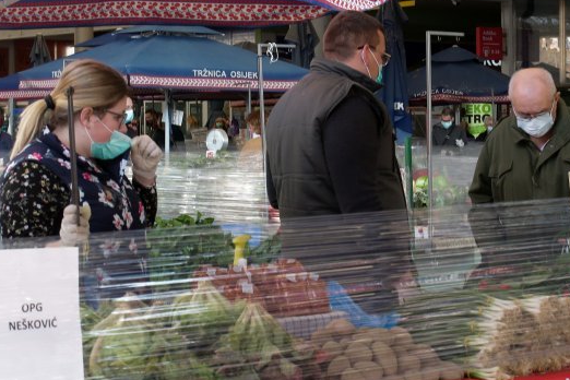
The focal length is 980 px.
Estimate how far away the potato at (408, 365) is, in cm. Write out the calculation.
Opposite edges: (409, 352), (409, 379)
Actual size ≈ 7.8 cm
Apparent size = 379 − 352 = 27 px
Distance from the camera = focal length × actual size ÷ apparent size = 980 × 7.8 ÷ 27 = 283.1 cm
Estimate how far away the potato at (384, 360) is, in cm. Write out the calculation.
Opposite edges: (373, 341), (397, 373)
Actual size ≈ 10.8 cm
Apparent size = √((397 − 373)² + (373 − 341)²) = 40 px
Distance from the camera = focal length × actual size ÷ apparent size = 980 × 10.8 ÷ 40 = 264.6 cm
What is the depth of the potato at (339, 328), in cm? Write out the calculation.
Opposite edges: (325, 333), (353, 325)
Actual size ≈ 7.9 cm
Apparent size = √((353 − 325)² + (333 − 325)²) = 29 px
Distance from the camera = focal length × actual size ÷ apparent size = 980 × 7.9 ÷ 29 = 267.0 cm
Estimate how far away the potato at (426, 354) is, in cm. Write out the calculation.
Opposite edges: (419, 345), (435, 365)
Actual size ≈ 7.0 cm
Apparent size = √((435 − 419)² + (365 − 345)²) = 26 px
Distance from the camera = focal length × actual size ÷ apparent size = 980 × 7.0 ÷ 26 = 263.8 cm
